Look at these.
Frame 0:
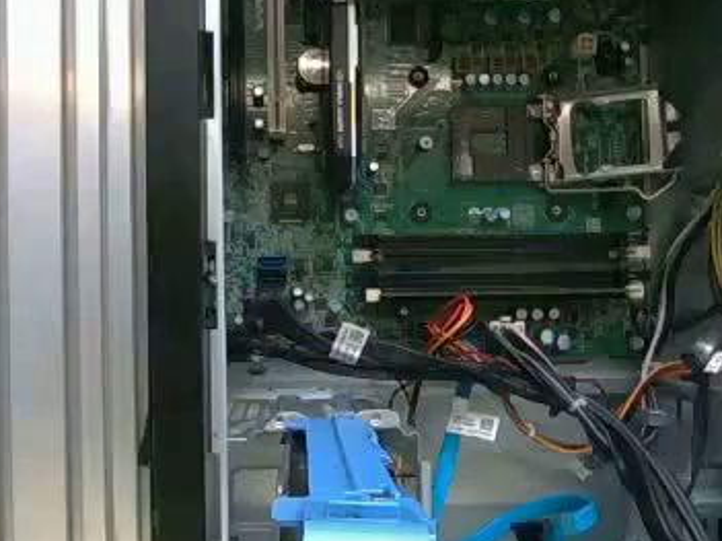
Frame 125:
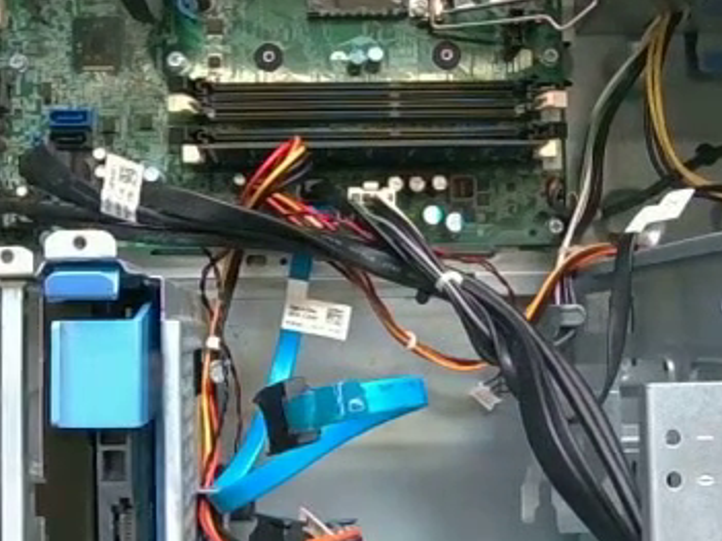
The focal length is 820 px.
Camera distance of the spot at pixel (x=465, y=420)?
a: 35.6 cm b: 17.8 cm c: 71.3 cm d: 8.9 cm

a

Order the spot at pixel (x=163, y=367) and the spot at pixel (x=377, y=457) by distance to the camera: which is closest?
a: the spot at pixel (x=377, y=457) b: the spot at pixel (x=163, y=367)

b

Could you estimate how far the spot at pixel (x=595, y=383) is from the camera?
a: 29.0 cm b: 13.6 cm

a

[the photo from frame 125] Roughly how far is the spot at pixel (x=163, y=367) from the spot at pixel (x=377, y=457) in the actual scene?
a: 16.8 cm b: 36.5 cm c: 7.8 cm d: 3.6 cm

a

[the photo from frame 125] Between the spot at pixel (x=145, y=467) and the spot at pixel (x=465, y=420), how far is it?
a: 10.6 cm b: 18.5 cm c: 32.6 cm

b

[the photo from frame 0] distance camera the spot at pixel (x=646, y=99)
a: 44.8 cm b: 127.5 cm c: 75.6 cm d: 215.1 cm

a

